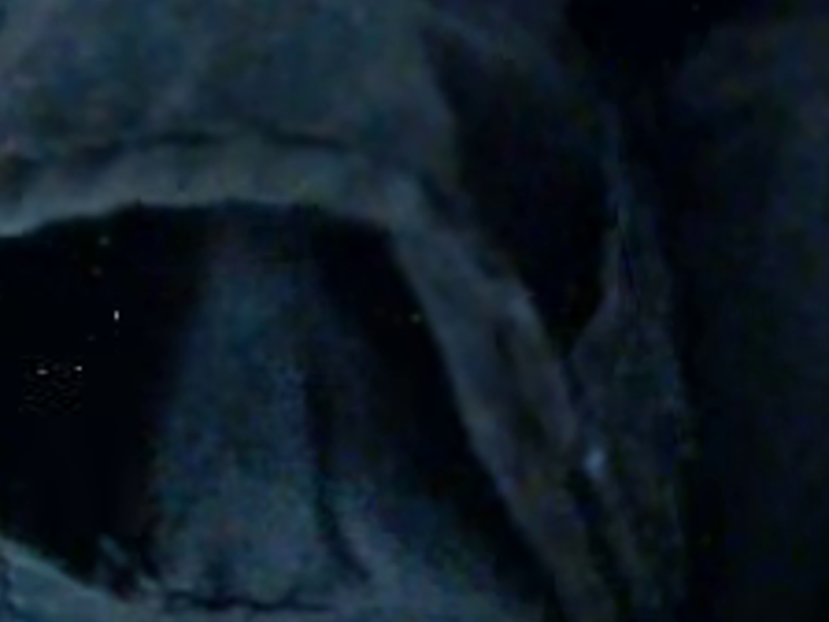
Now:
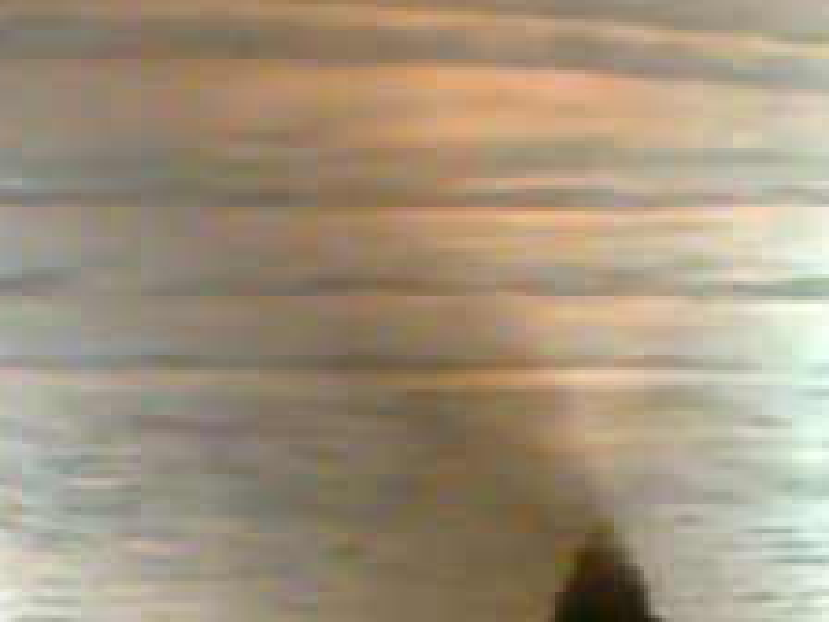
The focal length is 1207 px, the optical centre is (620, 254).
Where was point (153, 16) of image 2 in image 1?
out of view
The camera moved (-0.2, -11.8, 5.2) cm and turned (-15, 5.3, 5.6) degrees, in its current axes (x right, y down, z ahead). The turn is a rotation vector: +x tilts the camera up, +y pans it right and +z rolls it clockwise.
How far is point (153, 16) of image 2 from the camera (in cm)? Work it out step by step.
In image 1: out of view, so can't triangulate
Depth by eye ≈ 7.1 cm
